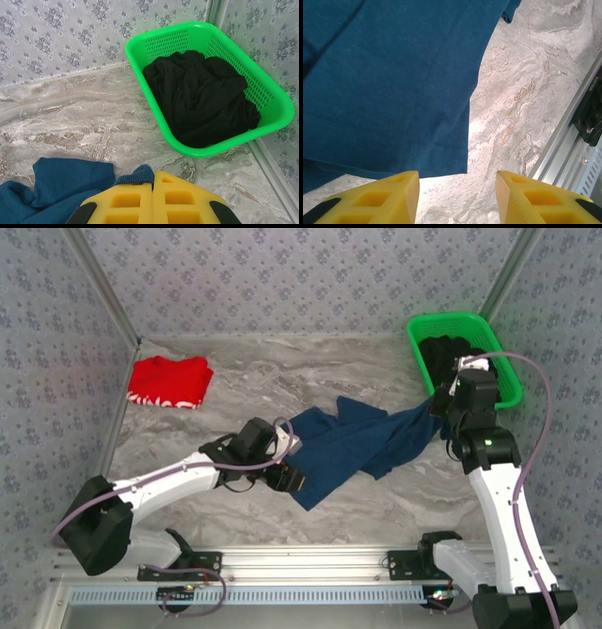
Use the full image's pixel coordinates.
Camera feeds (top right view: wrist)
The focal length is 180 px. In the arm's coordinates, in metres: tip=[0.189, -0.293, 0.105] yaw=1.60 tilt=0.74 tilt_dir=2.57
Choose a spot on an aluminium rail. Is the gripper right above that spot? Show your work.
Aluminium rail: pixel (567, 140)
Spot straight below the gripper: (414, 162)
Gap right in the image ≈ 0.251 m
Gap up in the image ≈ 0.019 m
Image right, in the arm's axes = (cos(yaw), sin(yaw)) = (cos(1.60), sin(1.60)) = (-0.029, 1.000)
Image up, in the arm's axes = (-sin(yaw), cos(yaw)) = (-1.000, -0.029)
Move = gap right × image right + gap up × image up = 0.251 × (-0.029, 1.000) + 0.019 × (-1.000, -0.029) = (-0.026, 0.250) m
Target = tip + move = (0.189, -0.293) + (-0.026, 0.250) = (0.163, -0.043) m
Distance to move = √((-0.026)² + 0.250²) = 0.251 m
Lined up (within 0.02 m)? 0.251 ≥ 0.02, so no
